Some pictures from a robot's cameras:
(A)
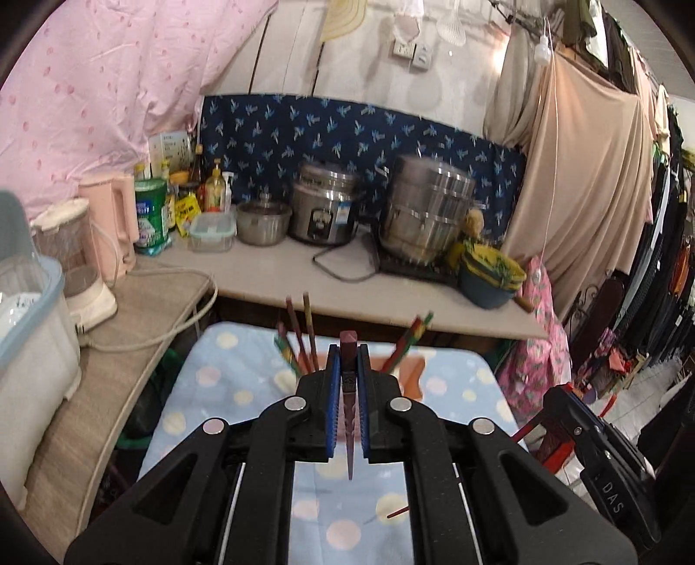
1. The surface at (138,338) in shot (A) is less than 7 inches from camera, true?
no
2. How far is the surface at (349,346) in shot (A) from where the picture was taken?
4.5 inches
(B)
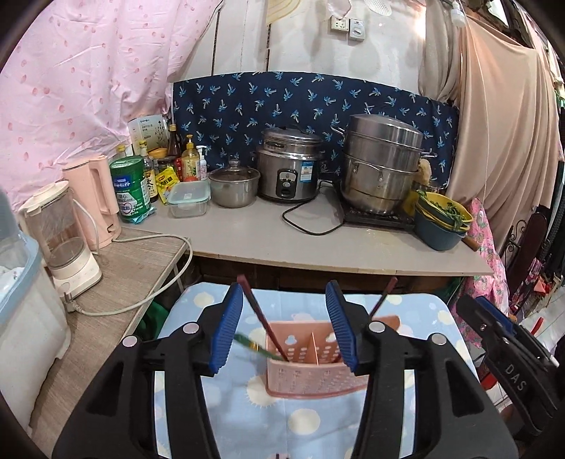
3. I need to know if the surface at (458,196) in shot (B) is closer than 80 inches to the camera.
yes
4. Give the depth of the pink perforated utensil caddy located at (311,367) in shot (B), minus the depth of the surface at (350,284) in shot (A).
-21.3 inches
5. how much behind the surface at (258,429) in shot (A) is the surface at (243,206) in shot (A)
28.7 inches
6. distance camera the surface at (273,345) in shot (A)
21.1 inches
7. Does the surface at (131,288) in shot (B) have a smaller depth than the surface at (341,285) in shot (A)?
yes
